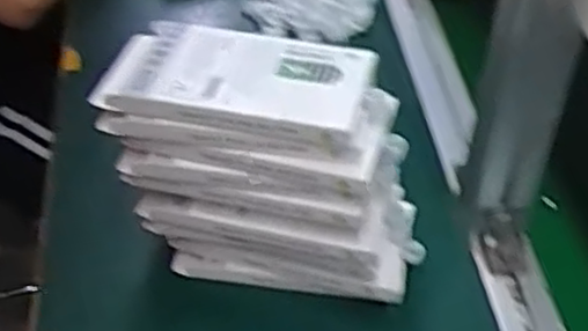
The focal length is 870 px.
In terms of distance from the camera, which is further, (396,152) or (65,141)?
(65,141)

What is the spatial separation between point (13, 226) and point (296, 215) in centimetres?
93.8

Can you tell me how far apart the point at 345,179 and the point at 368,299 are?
11.3cm

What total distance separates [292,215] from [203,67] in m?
0.10

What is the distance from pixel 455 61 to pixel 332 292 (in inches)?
12.98

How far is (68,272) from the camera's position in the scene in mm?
591

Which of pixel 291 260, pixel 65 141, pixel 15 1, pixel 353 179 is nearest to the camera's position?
pixel 353 179

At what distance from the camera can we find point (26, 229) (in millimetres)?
1337

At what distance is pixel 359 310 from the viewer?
1.851 feet

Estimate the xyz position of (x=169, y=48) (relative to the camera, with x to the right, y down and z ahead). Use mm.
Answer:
(-74, -70, 515)

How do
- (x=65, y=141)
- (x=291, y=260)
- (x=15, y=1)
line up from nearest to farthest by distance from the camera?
(x=291, y=260) < (x=65, y=141) < (x=15, y=1)

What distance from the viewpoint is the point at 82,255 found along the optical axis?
0.60 metres

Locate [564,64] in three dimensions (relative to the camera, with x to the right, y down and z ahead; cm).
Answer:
(16.1, -6.0, 51.0)

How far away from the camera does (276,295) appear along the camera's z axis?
57.3 centimetres

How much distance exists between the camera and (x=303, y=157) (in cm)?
47.9

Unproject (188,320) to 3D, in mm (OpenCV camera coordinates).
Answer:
(-70, 102, 575)

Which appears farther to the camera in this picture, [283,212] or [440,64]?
[440,64]

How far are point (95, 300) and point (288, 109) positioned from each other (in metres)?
0.21

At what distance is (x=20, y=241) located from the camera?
4.468 feet

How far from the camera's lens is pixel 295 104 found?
0.47 m

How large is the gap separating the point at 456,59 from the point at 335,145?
374 mm

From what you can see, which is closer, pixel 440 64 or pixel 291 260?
pixel 291 260

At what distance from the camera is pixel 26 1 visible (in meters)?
0.74
